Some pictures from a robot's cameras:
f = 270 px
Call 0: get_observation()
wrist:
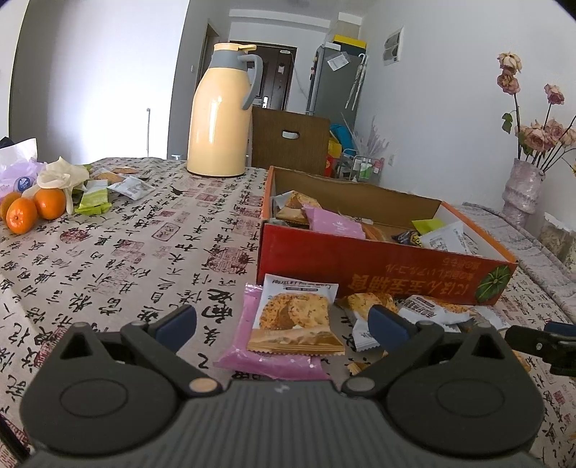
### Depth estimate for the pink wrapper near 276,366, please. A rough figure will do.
0.16 m.

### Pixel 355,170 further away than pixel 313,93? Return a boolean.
False

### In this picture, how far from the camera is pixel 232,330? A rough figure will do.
0.20 m.

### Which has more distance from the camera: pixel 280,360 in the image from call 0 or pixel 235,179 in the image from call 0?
Pixel 235,179 in the image from call 0.

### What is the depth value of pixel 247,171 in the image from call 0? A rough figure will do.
0.65 m.

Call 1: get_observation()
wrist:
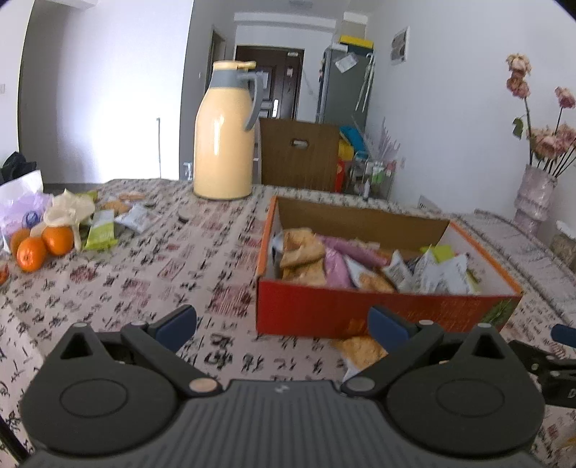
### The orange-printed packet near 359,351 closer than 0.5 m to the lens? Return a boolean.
True

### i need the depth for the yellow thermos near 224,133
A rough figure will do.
0.52 m.

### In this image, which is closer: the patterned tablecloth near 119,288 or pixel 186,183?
The patterned tablecloth near 119,288.

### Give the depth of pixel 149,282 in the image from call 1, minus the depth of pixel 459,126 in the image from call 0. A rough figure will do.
-0.77 m.

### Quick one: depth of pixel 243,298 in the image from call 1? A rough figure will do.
0.30 m.

